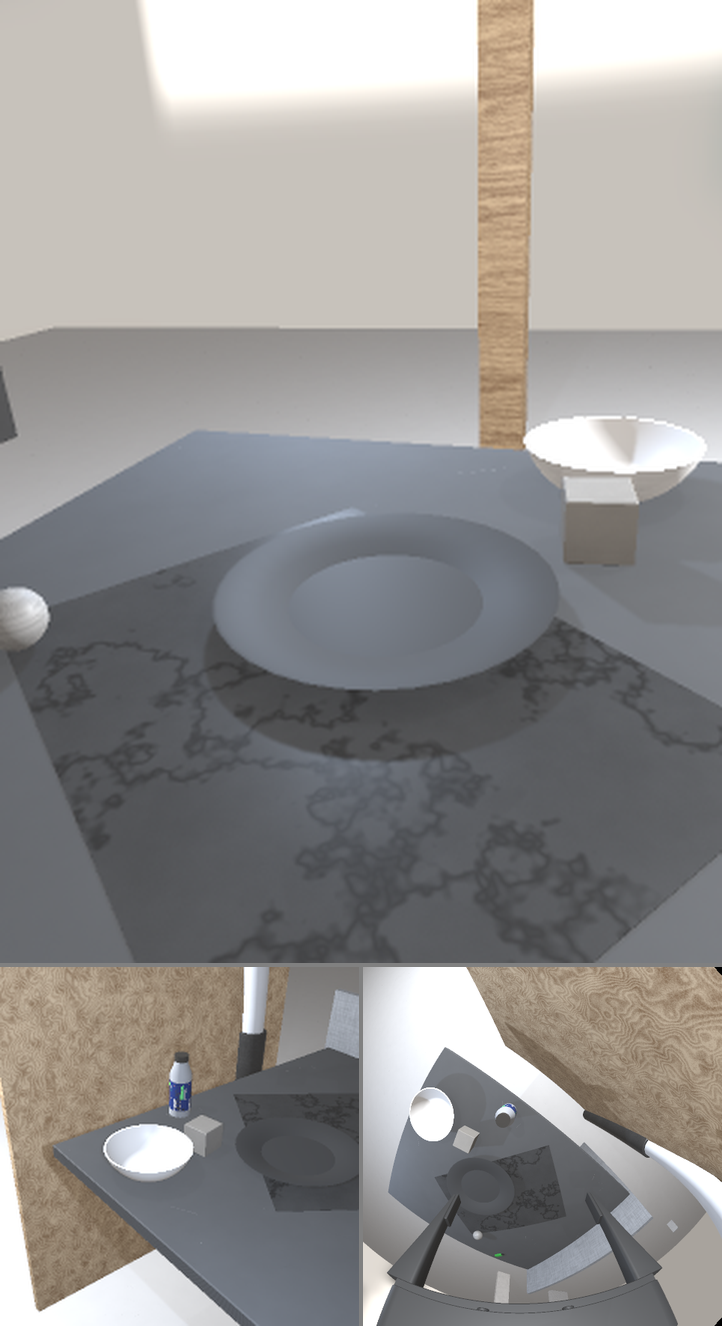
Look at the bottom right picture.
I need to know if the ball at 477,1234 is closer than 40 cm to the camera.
no
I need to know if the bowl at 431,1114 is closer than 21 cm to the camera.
no
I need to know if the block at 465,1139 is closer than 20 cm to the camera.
no
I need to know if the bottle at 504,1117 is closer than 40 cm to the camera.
yes
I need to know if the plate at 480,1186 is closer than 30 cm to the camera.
no
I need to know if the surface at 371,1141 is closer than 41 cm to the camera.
no
